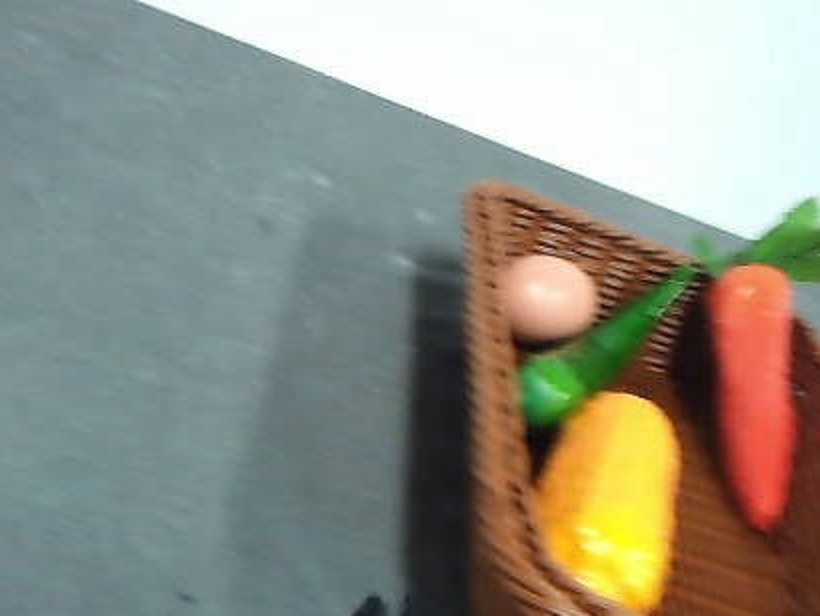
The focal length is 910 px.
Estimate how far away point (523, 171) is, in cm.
70.9
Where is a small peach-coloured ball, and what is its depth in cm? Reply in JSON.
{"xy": [545, 293], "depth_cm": 43.1}
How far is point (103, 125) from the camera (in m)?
0.491
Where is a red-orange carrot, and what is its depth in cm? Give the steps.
Location: (755, 387)
Edge pixels: (714, 396), (792, 395)
Size in the image = √((792 − 714)² + (396 − 395)²) = 78 px
True size ≈ 3.5 cm
Depth = focal length × true size ÷ size in the image = 910 × 3.5 ÷ 78 = 40.8 cm
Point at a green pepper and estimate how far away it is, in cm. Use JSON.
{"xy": [599, 349], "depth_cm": 41.2}
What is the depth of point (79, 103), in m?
0.499
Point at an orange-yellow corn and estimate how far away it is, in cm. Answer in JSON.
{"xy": [611, 497], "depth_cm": 28.2}
